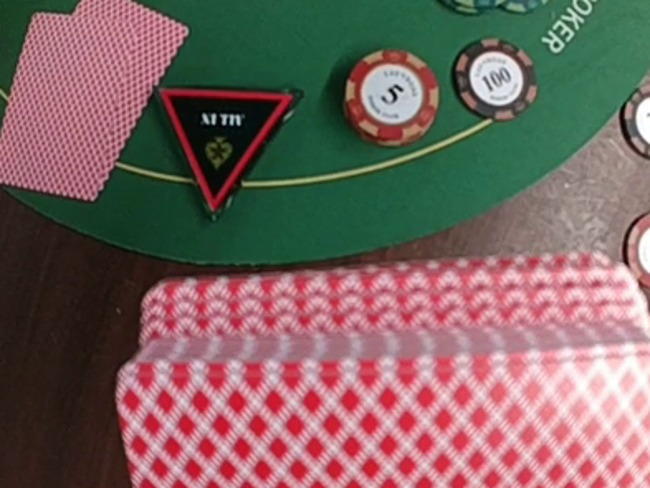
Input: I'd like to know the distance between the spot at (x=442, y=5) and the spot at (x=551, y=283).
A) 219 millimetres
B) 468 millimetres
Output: A)
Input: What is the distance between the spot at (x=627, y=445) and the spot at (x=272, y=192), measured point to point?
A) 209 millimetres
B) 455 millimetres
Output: A)
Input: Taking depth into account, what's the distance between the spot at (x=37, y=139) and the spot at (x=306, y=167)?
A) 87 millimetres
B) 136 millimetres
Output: B)
